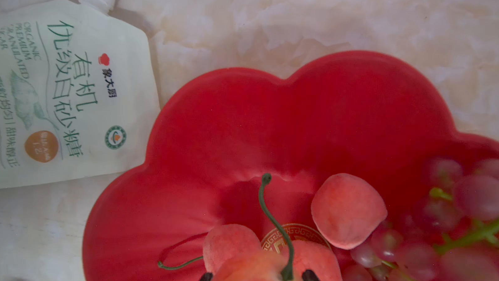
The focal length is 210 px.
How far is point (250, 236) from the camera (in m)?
0.130
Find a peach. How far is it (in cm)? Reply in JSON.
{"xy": [348, 203], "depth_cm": 11.5}
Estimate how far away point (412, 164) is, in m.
0.118
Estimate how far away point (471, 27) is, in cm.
14.6
